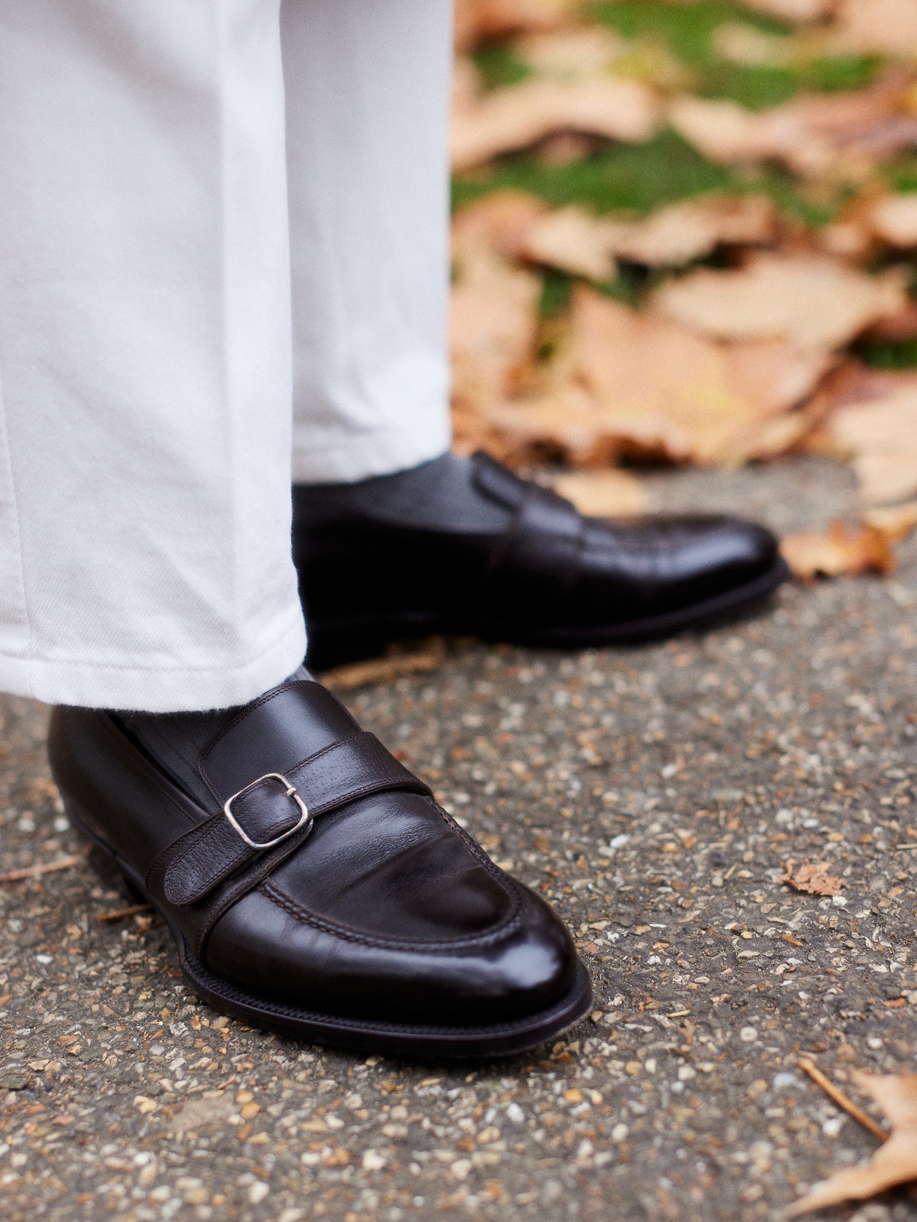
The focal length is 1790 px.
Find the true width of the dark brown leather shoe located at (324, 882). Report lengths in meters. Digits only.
0.125
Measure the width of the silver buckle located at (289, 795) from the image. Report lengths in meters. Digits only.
0.029
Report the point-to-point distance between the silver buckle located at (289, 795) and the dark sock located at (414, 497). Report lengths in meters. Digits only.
0.291
